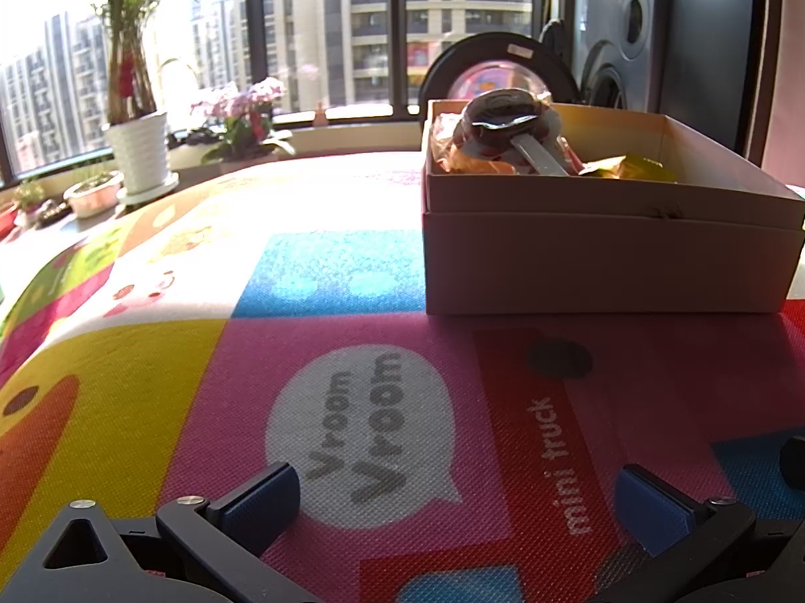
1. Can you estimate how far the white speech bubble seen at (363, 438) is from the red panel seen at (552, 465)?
approximately 6.9 cm
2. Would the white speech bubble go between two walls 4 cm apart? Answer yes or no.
no
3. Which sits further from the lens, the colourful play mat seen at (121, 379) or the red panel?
the colourful play mat
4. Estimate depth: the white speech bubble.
approximately 17.9 cm
